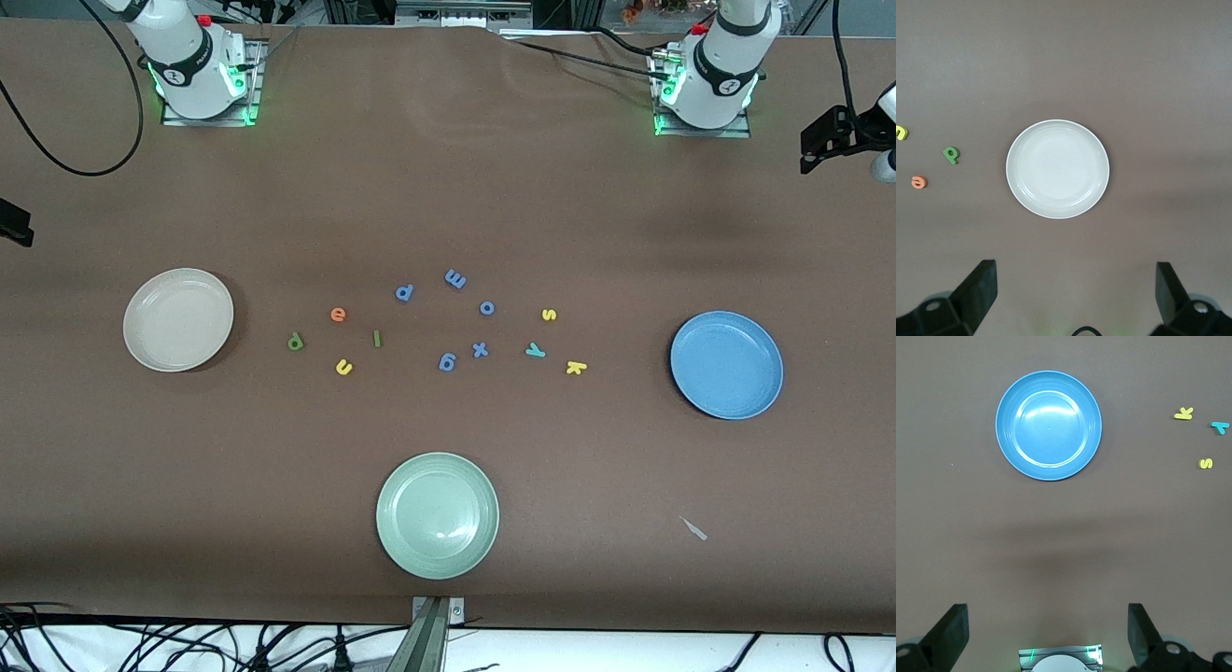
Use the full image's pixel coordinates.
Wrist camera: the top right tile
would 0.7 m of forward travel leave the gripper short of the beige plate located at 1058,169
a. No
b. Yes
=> a.
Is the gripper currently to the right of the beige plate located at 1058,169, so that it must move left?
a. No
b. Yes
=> b.
